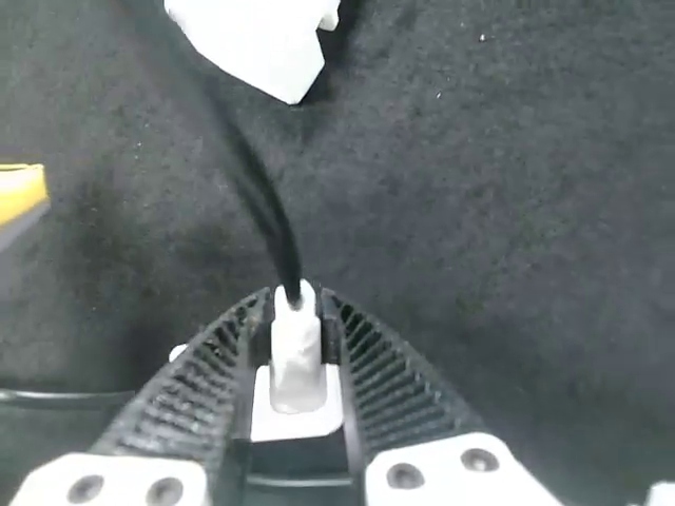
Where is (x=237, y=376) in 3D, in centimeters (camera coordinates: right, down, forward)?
(-1.9, 2.6, 9.6)

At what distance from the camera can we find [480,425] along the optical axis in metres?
0.09

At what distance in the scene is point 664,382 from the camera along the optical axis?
127 millimetres

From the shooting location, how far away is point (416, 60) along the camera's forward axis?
155 mm

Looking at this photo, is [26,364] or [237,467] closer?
[237,467]

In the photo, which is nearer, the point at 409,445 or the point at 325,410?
the point at 409,445

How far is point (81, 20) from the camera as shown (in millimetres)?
185

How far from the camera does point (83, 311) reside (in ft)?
0.54

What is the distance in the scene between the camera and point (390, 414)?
3.50 inches

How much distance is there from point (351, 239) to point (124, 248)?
7.9 centimetres

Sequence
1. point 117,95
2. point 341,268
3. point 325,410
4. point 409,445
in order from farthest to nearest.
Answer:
point 117,95 → point 341,268 → point 325,410 → point 409,445

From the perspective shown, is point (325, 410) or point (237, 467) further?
point (325, 410)

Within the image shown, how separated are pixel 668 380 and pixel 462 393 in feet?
0.17

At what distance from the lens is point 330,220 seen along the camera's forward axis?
152mm

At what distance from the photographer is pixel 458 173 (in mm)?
146

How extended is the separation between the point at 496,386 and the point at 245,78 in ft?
0.41

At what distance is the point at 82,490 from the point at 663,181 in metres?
0.15

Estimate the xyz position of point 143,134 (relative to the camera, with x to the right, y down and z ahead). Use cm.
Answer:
(-6.7, -4.0, 17.1)

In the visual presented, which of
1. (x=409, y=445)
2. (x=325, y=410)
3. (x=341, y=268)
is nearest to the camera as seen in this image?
(x=409, y=445)

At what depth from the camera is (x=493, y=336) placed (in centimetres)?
13.7

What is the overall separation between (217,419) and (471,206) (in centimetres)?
9.6

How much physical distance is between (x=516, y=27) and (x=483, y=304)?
3.40 inches

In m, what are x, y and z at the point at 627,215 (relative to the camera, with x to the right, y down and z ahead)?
(0.083, -0.008, 0.135)
